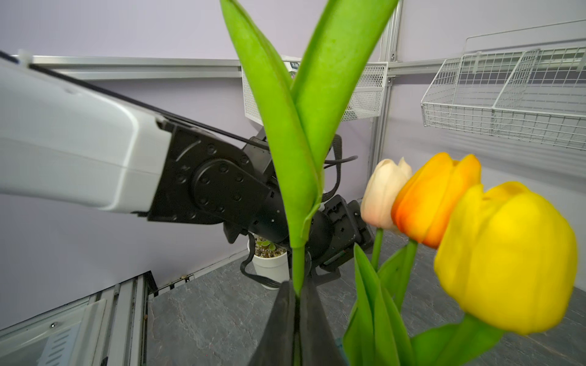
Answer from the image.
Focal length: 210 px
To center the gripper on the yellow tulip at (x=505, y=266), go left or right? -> Going by the photo, right.
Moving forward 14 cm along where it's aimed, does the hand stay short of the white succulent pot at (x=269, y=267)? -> yes
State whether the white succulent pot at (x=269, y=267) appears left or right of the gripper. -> The white succulent pot at (x=269, y=267)? left.
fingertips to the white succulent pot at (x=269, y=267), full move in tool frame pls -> The gripper should go 4.7 cm to the left, 21.2 cm down and 20.1 cm forward.
